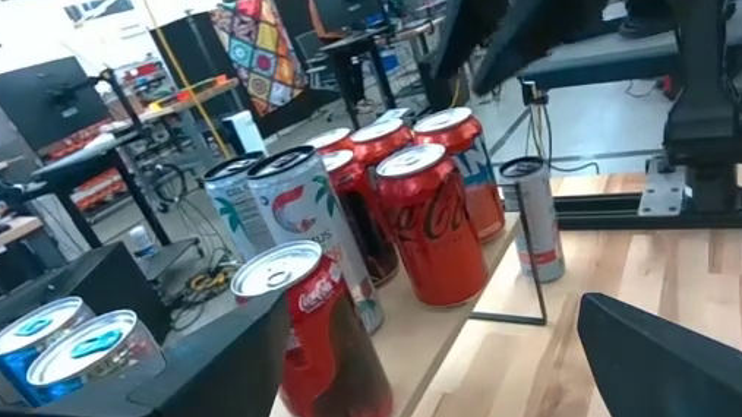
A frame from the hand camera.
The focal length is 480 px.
fingertips to the red Coca-Cola can near <422, 190> under 10 cm?
Answer:
Nope
Along the gripper's pointing direction, how far is the fingertip plane from the blue-and-silver can near <110, 344>? (Unit: centimeters) Tell me briefly.
Answer:
Something like 9.6 cm.
Does the end effector need a leftward or rightward shift to align with the blue can near <15, 347>? Tell me briefly.
Answer:
The answer is left.
How far off is the red canned beverage near <337, 400> from the hand's fingertips? (Unit: centimeters) Tell me briefly.
Answer:
Distance is 18.4 cm.
Is the blue can near <15, 347> beyond where the jaws end up after a 24 cm advance along their pointing direction?
Answer:
Nope
Left/right offset of the blue-and-silver can near <110, 344> with respect to the end effector? (Unit: centimeters) Tell me briefly.
Answer:
Around 14.6 cm to the left.
